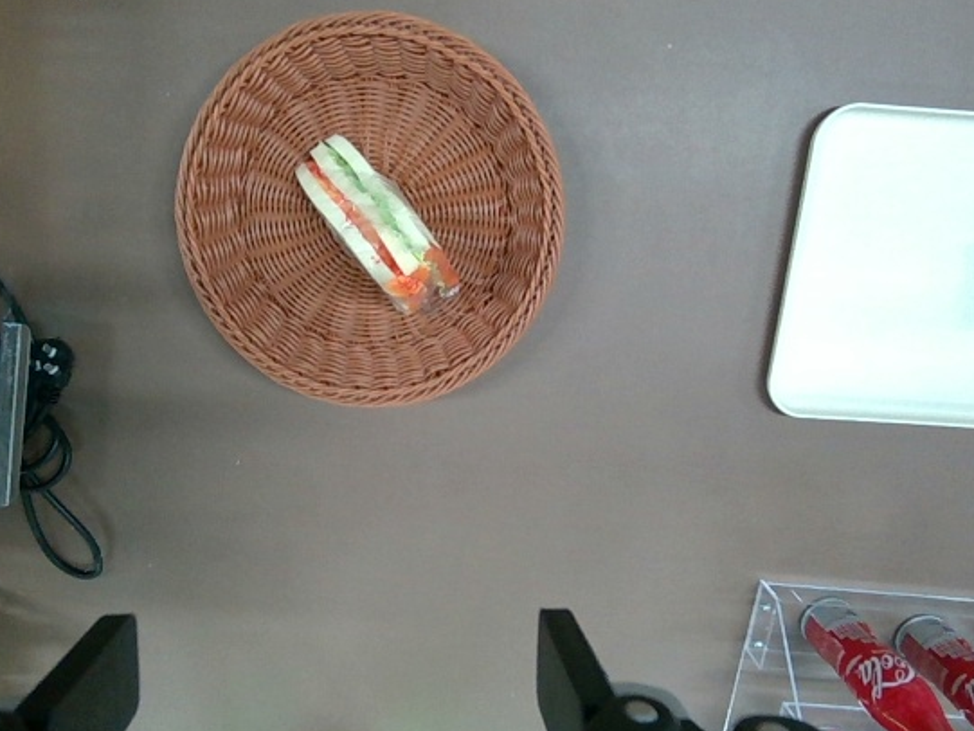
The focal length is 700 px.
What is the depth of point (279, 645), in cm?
67.5
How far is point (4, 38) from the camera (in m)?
0.55
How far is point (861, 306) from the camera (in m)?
0.60
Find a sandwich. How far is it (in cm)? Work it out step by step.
Pixel: (380, 227)
Edges: (350, 249), (405, 203)
Size in the image = √((405 − 350)² + (249 − 203)²) = 72 px
Physical size ≈ 5.0 cm
Depth = focal length × physical size ÷ size in the image = 700 × 5.0 ÷ 72 = 48.6 cm
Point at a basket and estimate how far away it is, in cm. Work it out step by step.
Pixel: (243, 290)
Edges: (369, 13), (369, 406)
Size in the image = 406 − 13 = 393 px
Physical size ≈ 29.3 cm
Depth = focal length × physical size ÷ size in the image = 700 × 29.3 ÷ 393 = 52.2 cm
